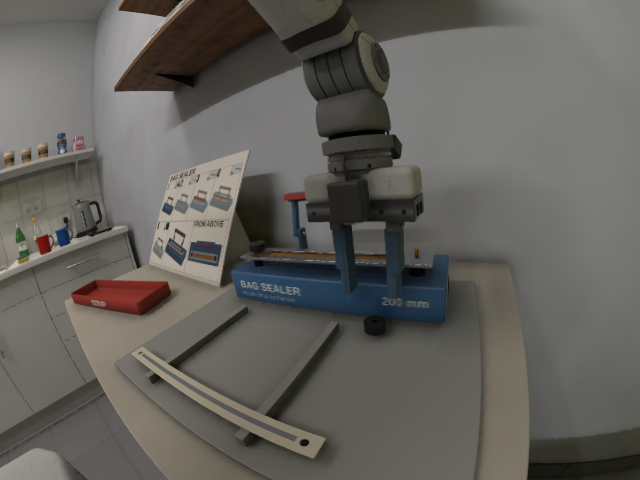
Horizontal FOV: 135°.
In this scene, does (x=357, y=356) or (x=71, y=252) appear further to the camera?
(x=71, y=252)

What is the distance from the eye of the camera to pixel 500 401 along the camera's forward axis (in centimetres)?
17.2

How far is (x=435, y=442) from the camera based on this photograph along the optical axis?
0.490ft

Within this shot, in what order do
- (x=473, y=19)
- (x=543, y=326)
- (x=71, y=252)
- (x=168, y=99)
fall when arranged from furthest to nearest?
(x=71, y=252) > (x=168, y=99) > (x=543, y=326) > (x=473, y=19)

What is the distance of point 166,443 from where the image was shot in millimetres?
169

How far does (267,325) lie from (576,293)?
57.8 centimetres

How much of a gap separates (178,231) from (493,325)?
0.723 metres

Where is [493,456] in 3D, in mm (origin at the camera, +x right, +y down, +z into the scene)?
(128, 160, 125)

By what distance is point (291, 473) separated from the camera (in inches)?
5.63

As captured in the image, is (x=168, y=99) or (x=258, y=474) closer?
(x=258, y=474)

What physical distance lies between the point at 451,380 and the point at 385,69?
296 millimetres

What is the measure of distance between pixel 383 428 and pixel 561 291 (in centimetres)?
47.1

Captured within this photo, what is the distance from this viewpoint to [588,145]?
282 mm

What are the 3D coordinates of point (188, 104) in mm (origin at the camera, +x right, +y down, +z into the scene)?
(-440, -453, 754)

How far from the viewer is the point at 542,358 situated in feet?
1.379

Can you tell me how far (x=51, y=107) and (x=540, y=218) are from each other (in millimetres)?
2583

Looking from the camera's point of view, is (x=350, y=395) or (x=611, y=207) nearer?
(x=350, y=395)

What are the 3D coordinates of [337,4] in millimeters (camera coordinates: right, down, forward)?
(14, -194, 163)

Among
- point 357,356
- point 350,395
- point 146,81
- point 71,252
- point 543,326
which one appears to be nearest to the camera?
point 350,395

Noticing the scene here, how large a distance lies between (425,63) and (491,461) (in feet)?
1.845

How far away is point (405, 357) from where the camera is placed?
0.253 m

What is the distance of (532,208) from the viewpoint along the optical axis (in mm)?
377

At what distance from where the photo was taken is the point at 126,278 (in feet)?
2.120
